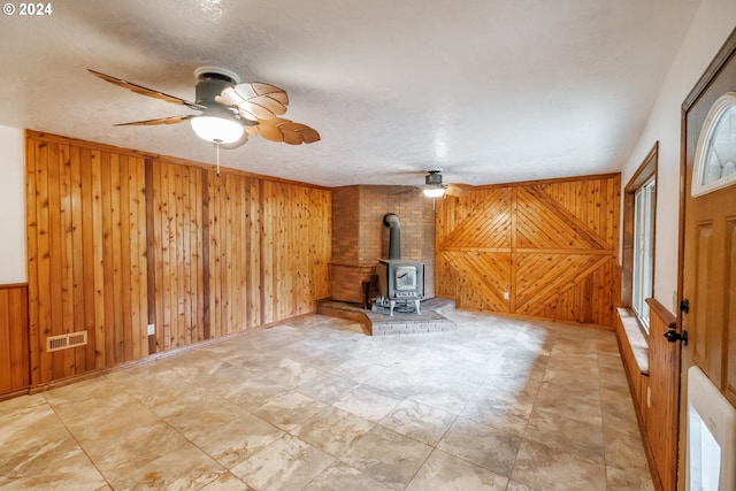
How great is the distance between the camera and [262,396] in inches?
112

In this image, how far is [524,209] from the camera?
18.2ft

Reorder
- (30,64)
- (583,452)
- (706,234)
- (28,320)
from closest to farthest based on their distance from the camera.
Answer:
(706,234), (30,64), (583,452), (28,320)

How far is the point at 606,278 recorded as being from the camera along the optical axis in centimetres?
495

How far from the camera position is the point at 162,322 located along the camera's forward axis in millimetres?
3865

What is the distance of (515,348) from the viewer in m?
4.03

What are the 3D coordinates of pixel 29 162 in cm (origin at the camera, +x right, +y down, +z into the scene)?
(-312, -76, 291)

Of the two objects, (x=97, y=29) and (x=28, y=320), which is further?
(x=28, y=320)

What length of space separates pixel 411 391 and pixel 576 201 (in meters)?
4.25

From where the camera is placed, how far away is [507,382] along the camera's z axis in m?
3.10

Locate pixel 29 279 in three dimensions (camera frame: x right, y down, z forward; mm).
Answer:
(-3142, 320, 2928)

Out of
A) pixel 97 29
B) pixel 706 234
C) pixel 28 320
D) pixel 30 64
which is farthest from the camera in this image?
pixel 28 320

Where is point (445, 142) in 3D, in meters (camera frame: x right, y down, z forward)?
(0.79, -1.05, 3.20)

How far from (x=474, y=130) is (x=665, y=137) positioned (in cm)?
131

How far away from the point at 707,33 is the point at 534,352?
3.49 meters

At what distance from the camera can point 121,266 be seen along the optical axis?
3521 millimetres

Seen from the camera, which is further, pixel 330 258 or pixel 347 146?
pixel 330 258

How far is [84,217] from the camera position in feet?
10.6

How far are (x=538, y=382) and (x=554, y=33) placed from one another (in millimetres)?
2940

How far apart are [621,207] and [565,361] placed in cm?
251

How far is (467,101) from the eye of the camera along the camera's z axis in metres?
2.26

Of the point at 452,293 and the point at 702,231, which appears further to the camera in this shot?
the point at 452,293

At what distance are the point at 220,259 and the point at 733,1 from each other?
4835 mm
